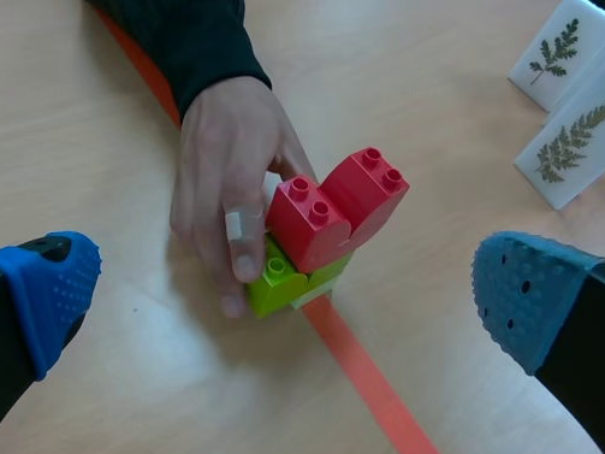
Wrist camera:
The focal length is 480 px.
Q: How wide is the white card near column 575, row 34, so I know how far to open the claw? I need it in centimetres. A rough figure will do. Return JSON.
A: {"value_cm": 5}
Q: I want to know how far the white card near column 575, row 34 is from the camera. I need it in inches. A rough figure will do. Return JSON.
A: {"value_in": 16}
